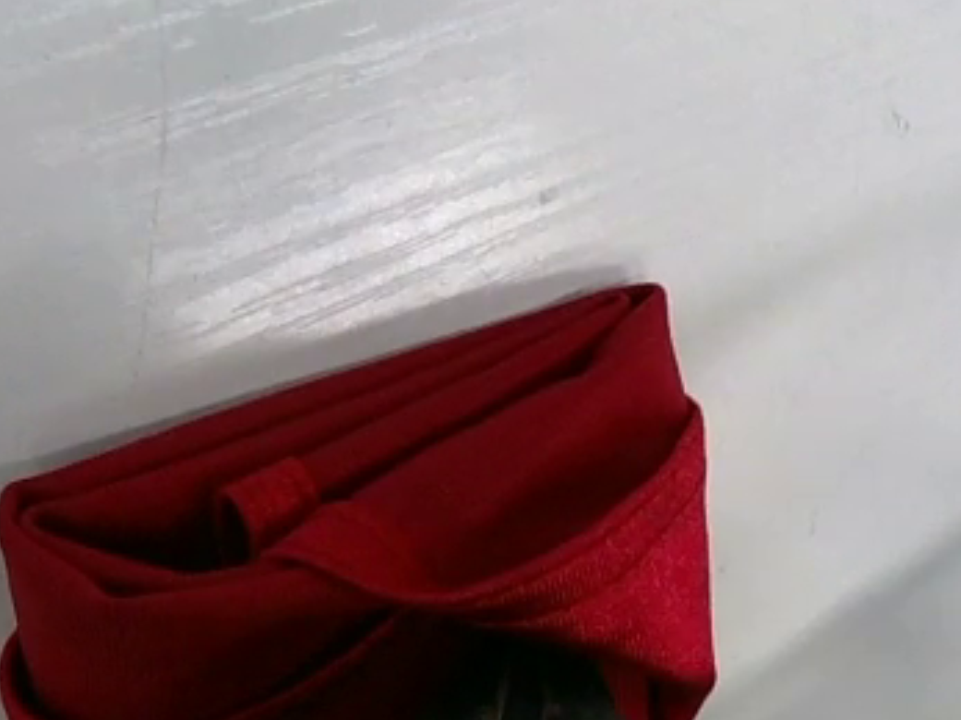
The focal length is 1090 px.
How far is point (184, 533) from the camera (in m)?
0.12
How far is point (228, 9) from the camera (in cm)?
10.1
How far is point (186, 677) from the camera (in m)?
0.11
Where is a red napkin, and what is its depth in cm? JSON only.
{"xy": [247, 588], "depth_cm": 10.8}
